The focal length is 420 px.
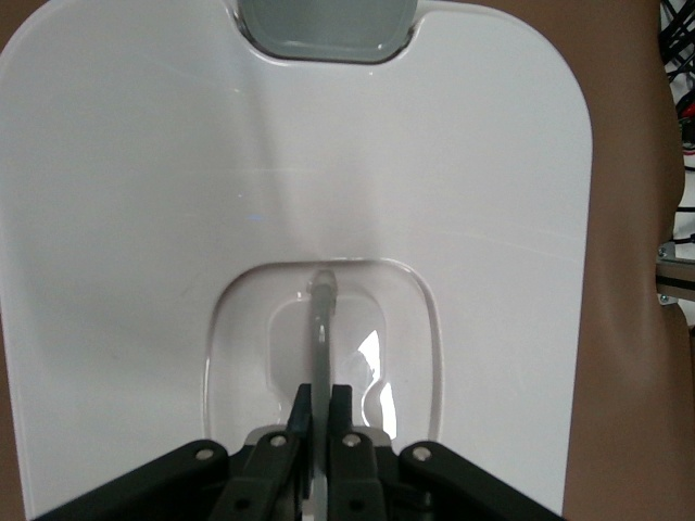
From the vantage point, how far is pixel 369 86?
15.4cm

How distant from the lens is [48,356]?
0.156m

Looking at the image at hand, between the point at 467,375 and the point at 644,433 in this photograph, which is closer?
the point at 467,375

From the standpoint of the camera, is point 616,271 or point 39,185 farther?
point 616,271

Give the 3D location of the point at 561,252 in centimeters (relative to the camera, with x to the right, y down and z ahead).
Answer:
(9.1, -0.6, 18.0)

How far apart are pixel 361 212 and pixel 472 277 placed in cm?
5.5

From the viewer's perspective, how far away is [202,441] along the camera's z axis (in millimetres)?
115

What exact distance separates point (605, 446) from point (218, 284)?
0.605 meters

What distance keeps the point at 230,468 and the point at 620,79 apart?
592mm

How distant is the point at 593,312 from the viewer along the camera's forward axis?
530 millimetres

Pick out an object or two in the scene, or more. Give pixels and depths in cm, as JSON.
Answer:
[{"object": "lid", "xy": [434, 163], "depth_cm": 16.5}]

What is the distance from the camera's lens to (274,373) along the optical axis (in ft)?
0.560

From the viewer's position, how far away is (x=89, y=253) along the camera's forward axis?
0.150 m

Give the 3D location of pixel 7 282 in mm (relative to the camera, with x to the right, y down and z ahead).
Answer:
(-122, 6, 148)

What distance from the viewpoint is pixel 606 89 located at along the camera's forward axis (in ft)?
1.630

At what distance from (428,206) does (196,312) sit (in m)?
0.100

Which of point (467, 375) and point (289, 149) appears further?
point (467, 375)

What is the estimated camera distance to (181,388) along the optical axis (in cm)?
16.7
